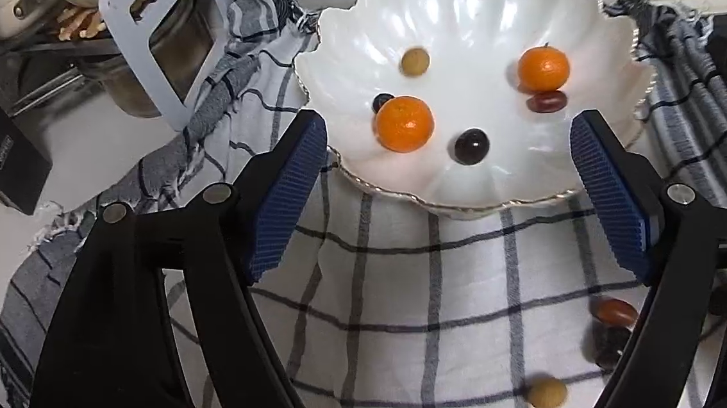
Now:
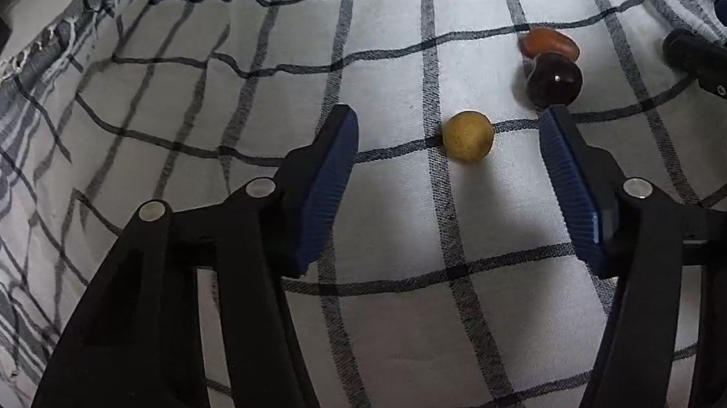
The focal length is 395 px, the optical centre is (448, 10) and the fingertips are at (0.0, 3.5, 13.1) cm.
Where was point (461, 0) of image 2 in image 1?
[543, 264]
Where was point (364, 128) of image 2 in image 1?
[462, 383]
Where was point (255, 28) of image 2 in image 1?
[347, 278]
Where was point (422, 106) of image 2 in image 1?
[509, 365]
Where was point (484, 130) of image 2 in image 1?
[562, 394]
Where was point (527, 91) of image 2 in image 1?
[594, 352]
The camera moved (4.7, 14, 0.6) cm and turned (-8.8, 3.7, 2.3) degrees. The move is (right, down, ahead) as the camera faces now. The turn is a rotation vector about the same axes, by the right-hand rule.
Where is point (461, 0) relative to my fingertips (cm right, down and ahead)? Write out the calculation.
Same point in image 1: (543, 264)
Lens distortion: too large to triangulate
Depth ≈ 24.5 cm
Right of the camera = (x - centre x) * depth / focal length = (461 - 448) * 24.5 / 395 = 0.8 cm
Down from the camera = (y - centre y) * depth / focal length = (0 - 10) * 24.5 / 395 = -0.6 cm
Offset = (right, down, depth) - fingertips = (0.8, -0.6, 24.5) - (0.0, 3.5, 13.1) = (0.8, -4.1, 11.4) cm
Between the fingers? no
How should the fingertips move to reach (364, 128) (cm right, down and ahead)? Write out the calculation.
Same point in image 1: (462, 383)
Lens distortion: too large to triangulate
Depth ≈ 18.4 cm
Right of the camera ≈ -4.1 cm
Down from the camera ≈ 5.7 cm
Offset = (right, down, depth) - fingertips = (-4.1, 5.7, 18.4) - (0.0, 3.5, 13.1) = (-4.1, 2.2, 5.3) cm
Between the fingers? no
